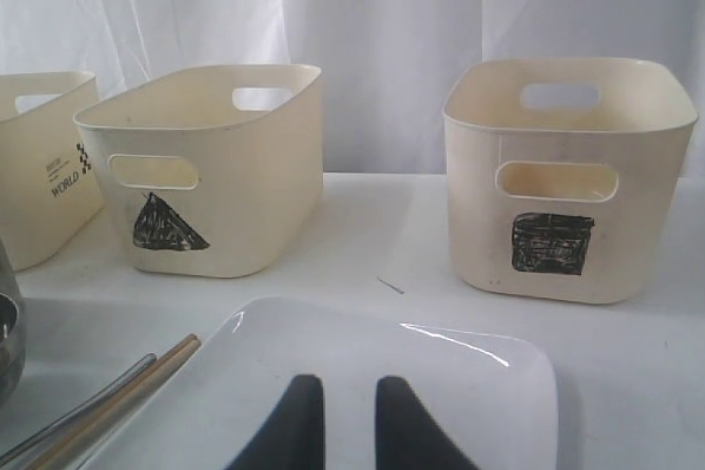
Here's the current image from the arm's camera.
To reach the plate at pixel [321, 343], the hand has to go left.
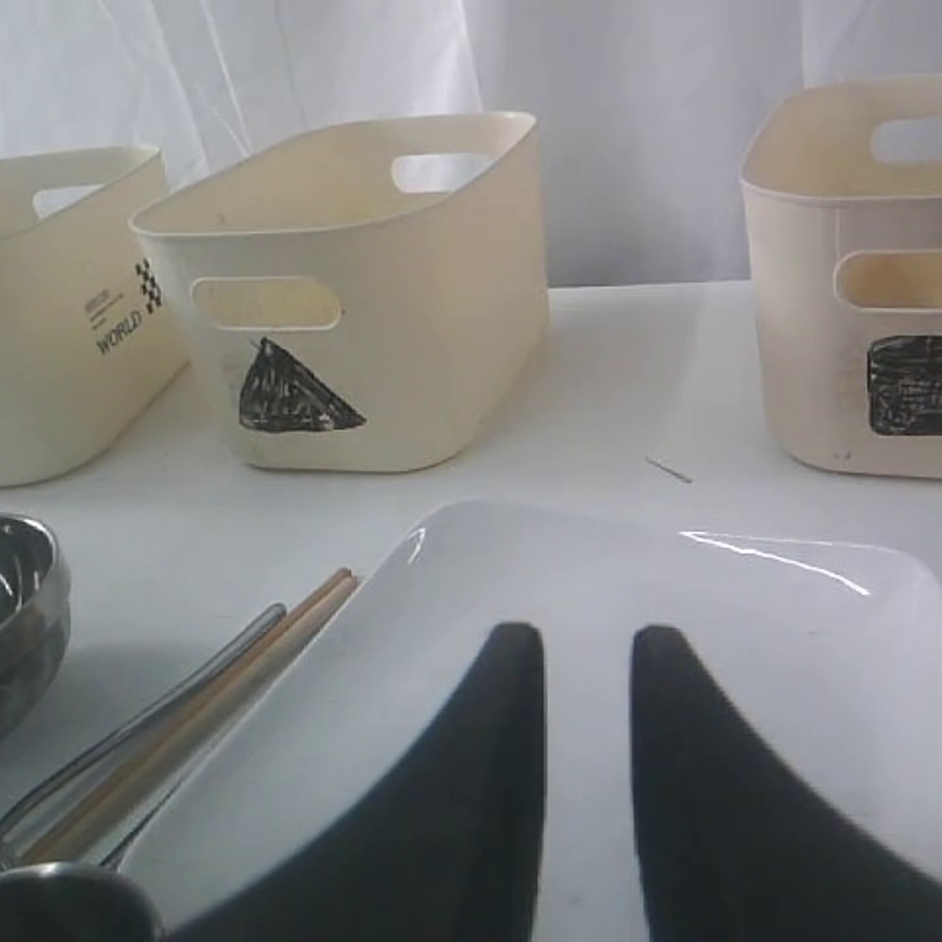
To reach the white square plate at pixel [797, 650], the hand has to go right.
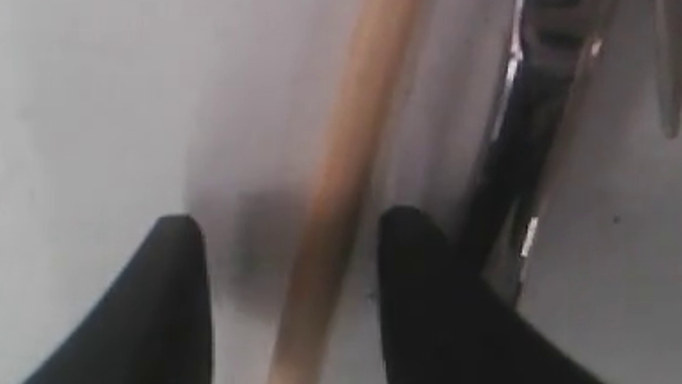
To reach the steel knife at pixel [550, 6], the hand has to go right.
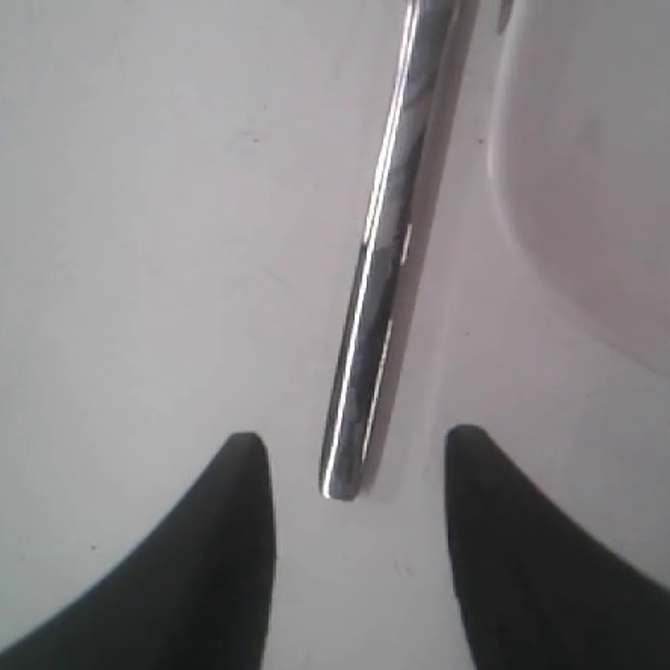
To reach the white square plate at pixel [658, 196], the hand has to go right.
